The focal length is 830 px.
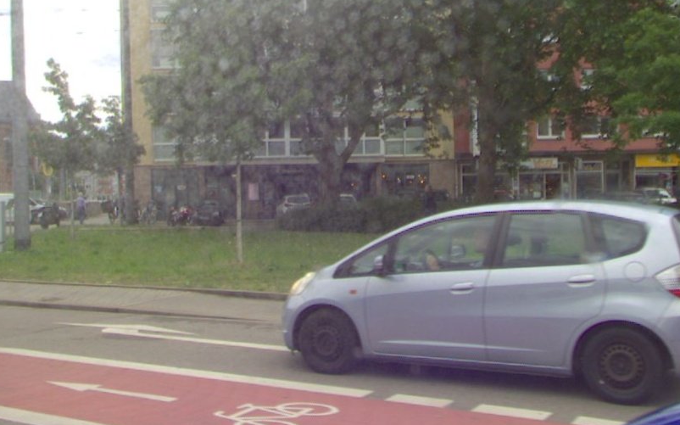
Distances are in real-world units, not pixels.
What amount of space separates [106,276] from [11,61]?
8918 mm

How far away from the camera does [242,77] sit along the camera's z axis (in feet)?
57.6

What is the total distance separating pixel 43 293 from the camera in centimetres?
1405

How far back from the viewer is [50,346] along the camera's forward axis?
9010 mm

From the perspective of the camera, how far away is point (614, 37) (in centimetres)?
2212

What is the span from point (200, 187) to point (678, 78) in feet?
130

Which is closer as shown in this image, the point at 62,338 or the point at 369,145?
the point at 62,338

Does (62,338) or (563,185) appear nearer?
(62,338)

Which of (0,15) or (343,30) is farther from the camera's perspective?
(343,30)

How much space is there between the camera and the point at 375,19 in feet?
89.8

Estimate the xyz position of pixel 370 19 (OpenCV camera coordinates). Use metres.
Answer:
(0.96, -6.16, 27.69)

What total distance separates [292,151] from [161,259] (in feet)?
96.9

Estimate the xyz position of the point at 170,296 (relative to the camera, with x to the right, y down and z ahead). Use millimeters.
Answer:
(-2736, 1297, 13271)

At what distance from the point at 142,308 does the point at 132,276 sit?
4.33m

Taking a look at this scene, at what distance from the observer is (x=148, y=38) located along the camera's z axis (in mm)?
49769

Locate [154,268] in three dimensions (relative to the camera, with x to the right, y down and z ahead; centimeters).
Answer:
(-390, 113, 1725)

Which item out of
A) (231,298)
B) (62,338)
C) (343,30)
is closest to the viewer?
(62,338)

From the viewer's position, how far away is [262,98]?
1752 centimetres

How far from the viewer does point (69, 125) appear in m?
27.0

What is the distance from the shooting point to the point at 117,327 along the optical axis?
409 inches

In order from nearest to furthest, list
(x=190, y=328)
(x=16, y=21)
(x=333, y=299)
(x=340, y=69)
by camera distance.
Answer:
(x=333, y=299), (x=190, y=328), (x=16, y=21), (x=340, y=69)

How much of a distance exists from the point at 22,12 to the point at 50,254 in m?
6.37

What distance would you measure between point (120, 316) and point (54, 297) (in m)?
2.56
